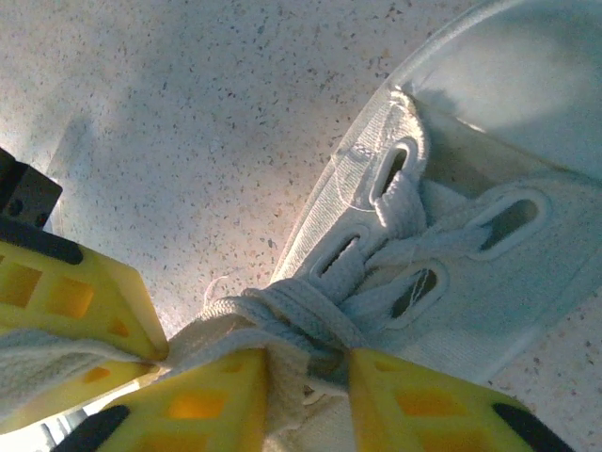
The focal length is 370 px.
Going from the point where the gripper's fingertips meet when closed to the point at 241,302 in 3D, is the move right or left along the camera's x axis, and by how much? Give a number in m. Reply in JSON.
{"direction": "left", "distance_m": 0.018}

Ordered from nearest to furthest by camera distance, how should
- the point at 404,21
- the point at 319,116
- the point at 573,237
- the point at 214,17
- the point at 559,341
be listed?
the point at 573,237 → the point at 559,341 → the point at 404,21 → the point at 319,116 → the point at 214,17

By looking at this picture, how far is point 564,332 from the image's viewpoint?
135 millimetres

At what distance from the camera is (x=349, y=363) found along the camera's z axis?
9.1cm

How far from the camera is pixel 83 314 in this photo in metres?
0.100

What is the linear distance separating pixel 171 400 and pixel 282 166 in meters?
0.147

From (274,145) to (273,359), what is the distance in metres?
0.139

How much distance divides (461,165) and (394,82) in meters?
0.037

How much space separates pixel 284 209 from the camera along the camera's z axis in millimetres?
201

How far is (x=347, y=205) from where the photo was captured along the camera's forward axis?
0.123 metres

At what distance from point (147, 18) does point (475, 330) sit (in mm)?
282

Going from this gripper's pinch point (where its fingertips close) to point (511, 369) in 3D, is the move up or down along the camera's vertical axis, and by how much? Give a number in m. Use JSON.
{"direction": "down", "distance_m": 0.021}

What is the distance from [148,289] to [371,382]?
238 millimetres

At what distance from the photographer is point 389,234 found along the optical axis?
0.347 feet

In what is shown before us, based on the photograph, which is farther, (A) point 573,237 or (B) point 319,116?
(B) point 319,116

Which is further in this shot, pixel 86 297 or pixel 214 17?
pixel 214 17

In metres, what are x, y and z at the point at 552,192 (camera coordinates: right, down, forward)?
(0.063, -0.009, 0.092)

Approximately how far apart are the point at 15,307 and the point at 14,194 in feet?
0.218

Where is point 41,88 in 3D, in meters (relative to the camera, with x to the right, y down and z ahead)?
(-0.249, -0.134, 0.348)

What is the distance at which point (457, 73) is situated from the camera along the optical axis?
104 millimetres

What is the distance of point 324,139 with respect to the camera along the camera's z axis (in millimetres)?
185

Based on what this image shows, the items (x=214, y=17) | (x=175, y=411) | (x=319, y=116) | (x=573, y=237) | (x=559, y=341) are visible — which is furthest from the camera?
(x=214, y=17)

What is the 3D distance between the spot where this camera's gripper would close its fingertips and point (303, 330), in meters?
0.009

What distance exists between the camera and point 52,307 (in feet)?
0.318

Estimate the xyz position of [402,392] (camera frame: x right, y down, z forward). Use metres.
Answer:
(0.019, 0.031, 0.070)

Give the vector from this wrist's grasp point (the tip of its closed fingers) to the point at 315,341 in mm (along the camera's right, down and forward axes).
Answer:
(2, -5, 3)
